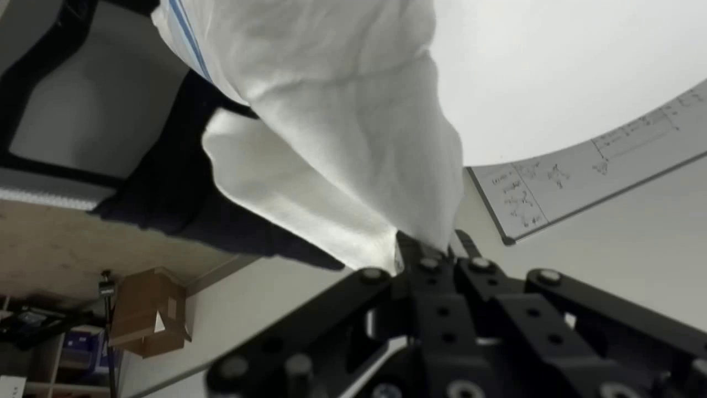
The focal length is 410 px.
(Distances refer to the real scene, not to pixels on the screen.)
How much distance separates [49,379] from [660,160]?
3.698 meters

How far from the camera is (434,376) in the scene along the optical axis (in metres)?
0.074

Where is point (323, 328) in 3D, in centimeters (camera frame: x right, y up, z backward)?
(-0.7, -3.1, -9.7)

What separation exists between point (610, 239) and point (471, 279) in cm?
160.4

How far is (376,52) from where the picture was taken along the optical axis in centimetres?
16.1

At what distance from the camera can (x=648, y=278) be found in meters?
1.348

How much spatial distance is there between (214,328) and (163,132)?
245.3 centimetres

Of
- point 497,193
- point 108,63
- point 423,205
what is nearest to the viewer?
point 423,205

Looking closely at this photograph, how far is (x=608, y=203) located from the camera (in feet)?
4.905

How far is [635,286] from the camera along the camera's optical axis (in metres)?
1.359

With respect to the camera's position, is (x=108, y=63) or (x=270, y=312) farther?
(x=270, y=312)

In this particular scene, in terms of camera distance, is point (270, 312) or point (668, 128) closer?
point (668, 128)

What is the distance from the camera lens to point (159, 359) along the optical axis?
2.739 metres

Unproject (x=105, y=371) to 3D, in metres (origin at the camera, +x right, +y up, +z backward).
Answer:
(-1.793, -1.247, -2.943)

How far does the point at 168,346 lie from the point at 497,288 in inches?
119.06

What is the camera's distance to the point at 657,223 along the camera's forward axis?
139.2 centimetres

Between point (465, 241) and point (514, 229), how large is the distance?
161.4 centimetres

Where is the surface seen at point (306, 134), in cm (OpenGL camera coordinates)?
(-1.9, 2.7, -16.8)

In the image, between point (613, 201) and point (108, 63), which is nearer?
point (108, 63)

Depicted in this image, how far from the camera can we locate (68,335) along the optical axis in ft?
9.676

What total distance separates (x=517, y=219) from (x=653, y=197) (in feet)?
1.494

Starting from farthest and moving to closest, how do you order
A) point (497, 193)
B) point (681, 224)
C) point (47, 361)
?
point (47, 361) > point (497, 193) > point (681, 224)

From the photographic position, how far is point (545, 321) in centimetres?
9.4
